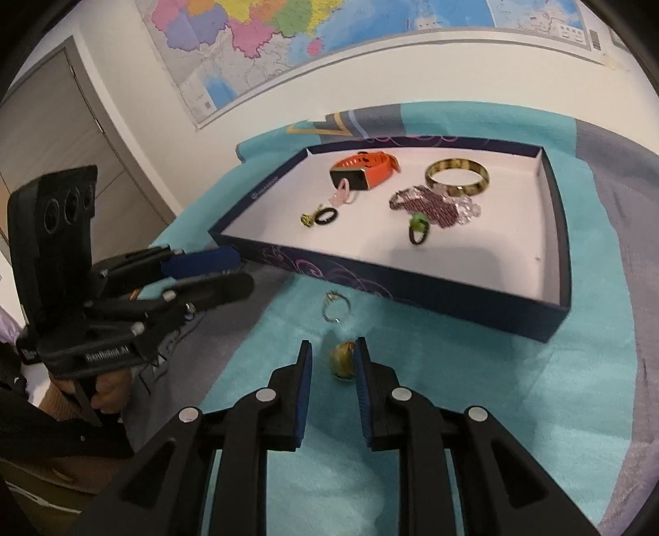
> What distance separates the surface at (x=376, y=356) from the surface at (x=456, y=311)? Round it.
2 inches or so.
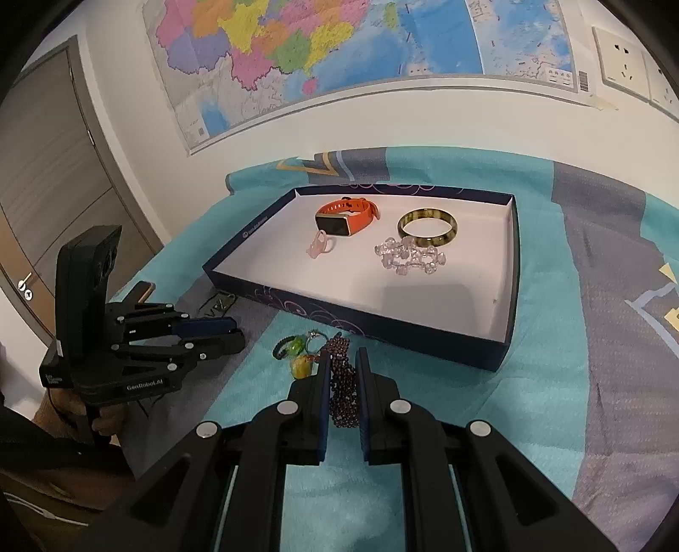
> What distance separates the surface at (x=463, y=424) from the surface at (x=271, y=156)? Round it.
22 inches or so.
